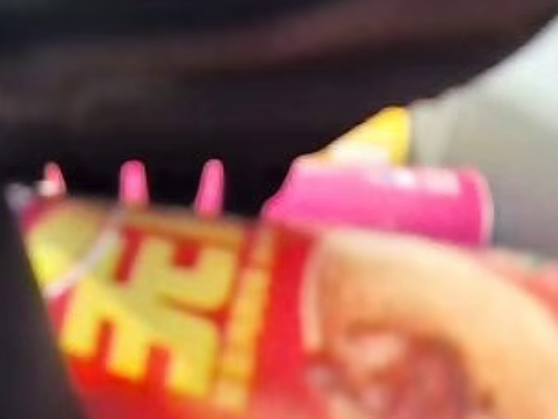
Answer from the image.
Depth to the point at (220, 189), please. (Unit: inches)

That's 4.0in.

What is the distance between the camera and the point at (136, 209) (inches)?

The camera is 3.6in from the point at (136, 209).

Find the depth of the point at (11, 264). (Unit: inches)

Looks like 2.3in.

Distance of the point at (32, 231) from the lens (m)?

It's 0.086m away.

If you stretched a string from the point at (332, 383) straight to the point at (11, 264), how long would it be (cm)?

Straight line: 5.2cm.

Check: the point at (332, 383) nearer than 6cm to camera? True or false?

false

